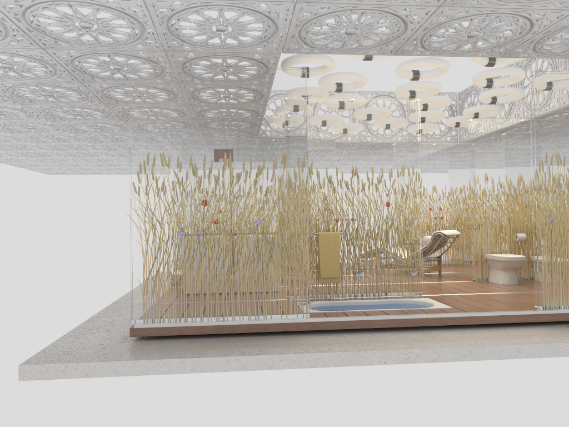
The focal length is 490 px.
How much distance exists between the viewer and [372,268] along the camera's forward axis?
6284 millimetres

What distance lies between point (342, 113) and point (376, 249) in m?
1.82

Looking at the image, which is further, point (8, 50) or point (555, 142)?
point (555, 142)

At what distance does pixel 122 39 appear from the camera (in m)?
4.77

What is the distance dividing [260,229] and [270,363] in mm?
1355

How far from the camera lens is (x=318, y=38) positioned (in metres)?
4.81

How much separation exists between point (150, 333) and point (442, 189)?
7411mm

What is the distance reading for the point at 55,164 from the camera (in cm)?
1492

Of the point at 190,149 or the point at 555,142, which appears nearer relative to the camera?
the point at 190,149

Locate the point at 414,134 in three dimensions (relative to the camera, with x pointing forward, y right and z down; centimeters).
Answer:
(651, 172, -104)

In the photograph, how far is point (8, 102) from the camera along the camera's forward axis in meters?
7.14

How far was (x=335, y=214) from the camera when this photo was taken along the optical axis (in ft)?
21.0

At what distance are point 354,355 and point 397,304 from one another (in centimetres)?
187

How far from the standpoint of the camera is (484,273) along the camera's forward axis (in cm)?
789

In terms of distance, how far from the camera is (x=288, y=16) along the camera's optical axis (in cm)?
429

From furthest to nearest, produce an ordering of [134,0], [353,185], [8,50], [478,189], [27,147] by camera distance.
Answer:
[27,147] → [478,189] → [353,185] → [8,50] → [134,0]

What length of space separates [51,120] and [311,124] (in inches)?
191

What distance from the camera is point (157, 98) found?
4963 mm

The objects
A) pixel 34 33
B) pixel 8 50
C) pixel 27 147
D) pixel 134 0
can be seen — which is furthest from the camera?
pixel 27 147

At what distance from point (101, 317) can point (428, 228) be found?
6.87 metres

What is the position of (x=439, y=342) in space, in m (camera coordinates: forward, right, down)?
(4.72, 1.49, 1.23)

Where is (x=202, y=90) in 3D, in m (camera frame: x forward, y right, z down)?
(5.01, -0.83, -1.25)

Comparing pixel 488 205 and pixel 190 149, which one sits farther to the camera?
pixel 488 205
